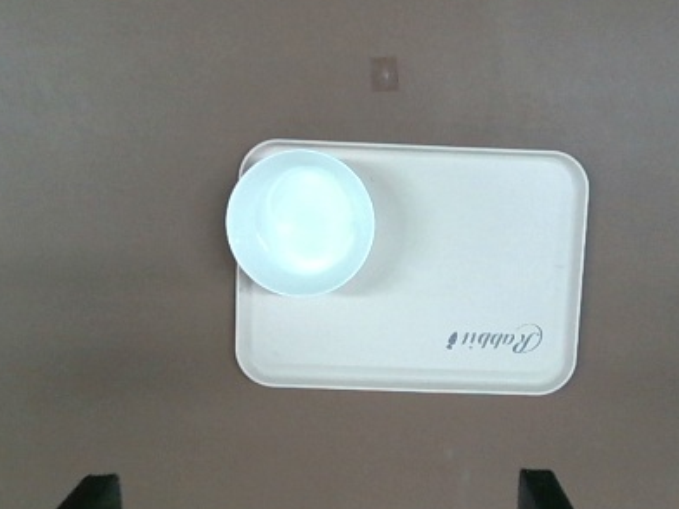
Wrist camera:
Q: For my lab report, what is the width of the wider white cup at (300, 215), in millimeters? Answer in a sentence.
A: To fit around the wider white cup at (300, 215), the fingers should spread 120 mm.
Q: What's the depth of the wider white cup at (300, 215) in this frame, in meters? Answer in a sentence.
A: The wider white cup at (300, 215) sits 0.574 m from the camera.
